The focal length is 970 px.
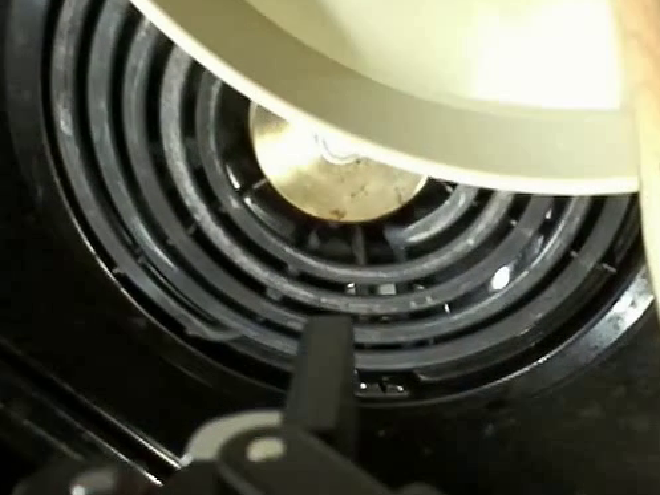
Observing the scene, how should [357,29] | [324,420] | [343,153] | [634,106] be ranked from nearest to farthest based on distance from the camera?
[324,420] → [634,106] → [357,29] → [343,153]

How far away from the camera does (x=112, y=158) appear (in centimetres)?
33.0

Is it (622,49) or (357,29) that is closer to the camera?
(622,49)

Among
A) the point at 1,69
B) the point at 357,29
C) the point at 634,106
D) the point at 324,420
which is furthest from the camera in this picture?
the point at 1,69

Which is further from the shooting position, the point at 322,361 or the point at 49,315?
the point at 49,315

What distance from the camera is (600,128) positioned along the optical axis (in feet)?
0.86

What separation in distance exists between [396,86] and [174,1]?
0.212ft

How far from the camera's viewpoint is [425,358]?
0.34 metres

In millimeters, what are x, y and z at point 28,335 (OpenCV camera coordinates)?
(-113, 33, 384)

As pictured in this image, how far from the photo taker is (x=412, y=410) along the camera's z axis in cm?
36.4

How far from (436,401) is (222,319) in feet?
0.28

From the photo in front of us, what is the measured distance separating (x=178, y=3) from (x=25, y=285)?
159 millimetres

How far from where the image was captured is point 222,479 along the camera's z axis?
11.3 cm

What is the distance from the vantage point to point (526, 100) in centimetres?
27.5

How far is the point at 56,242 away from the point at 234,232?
2.74 inches

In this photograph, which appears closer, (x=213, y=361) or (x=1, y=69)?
(x=1, y=69)

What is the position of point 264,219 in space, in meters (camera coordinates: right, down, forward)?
(-0.021, -0.009, 0.333)

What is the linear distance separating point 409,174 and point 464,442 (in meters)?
0.12

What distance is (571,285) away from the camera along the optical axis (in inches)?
12.62

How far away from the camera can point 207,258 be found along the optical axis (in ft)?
1.12

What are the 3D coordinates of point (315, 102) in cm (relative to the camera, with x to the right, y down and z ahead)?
(-0.3, -3.8, 25.8)

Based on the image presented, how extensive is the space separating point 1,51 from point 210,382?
13.7 cm

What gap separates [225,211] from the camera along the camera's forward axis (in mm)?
335
